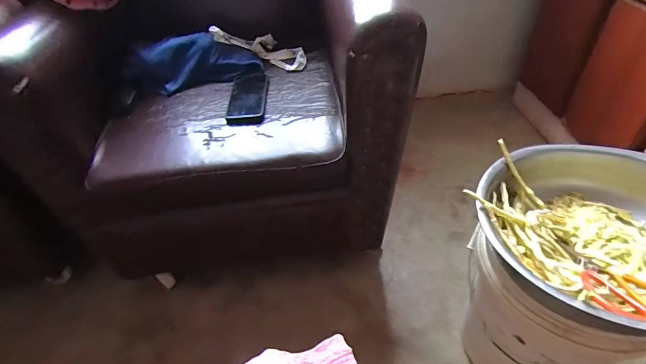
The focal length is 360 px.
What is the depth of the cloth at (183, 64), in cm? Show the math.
Edges: (123, 80), (251, 51)
True size ≈ 30.2 cm
Size in pixels = √((251 - 123)² + (80 - 51)²) = 131 px
Distance from the camera = focal length · true size / size in pixels = 360 · 30.2 / 131 = 83.0 cm
